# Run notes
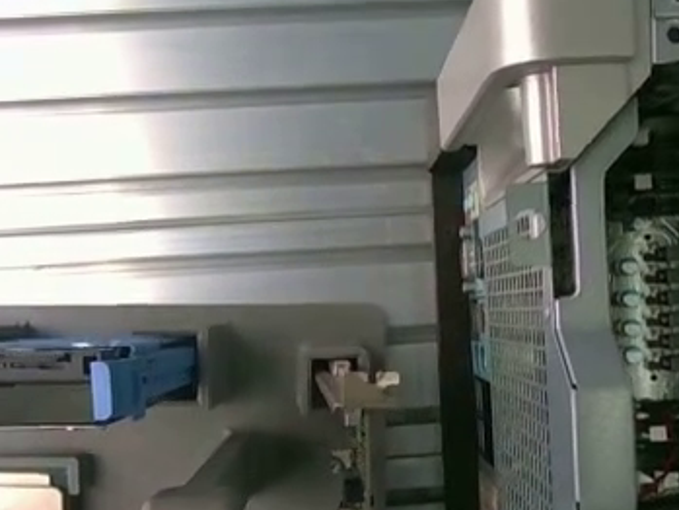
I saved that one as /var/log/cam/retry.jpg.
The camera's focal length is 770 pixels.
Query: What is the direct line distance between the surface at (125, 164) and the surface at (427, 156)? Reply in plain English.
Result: Best guess: 5.8 inches.
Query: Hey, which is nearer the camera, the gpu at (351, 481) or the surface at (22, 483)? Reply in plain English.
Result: The gpu at (351, 481) is closest.
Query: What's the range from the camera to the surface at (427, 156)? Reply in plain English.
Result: Approximately 15.0 inches.
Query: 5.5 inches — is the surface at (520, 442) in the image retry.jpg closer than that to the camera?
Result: No.
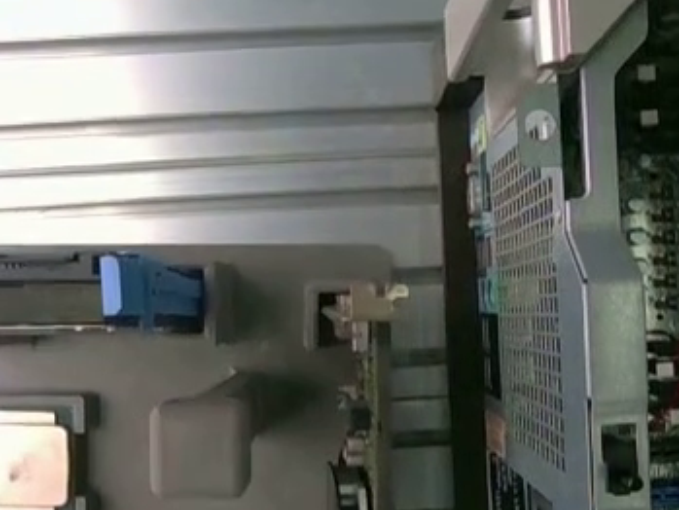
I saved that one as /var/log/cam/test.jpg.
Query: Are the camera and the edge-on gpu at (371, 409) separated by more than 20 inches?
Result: No.
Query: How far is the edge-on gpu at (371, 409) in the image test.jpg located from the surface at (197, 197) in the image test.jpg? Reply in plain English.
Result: Just about 5.8 inches.
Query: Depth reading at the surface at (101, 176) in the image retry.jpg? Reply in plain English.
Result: That's 15.1 inches.
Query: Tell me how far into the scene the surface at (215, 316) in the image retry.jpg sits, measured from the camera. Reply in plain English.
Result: The camera is 14.7 inches from the surface at (215, 316) in the image retry.jpg.
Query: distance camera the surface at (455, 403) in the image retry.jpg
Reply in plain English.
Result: Looks like 14.0 inches.
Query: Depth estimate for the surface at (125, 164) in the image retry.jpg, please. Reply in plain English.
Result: Around 15.1 inches.
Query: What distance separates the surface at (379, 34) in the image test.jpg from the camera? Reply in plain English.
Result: I'd estimate 15.2 inches.
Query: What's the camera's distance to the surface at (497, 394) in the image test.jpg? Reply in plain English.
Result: Its depth is about 12.9 inches.
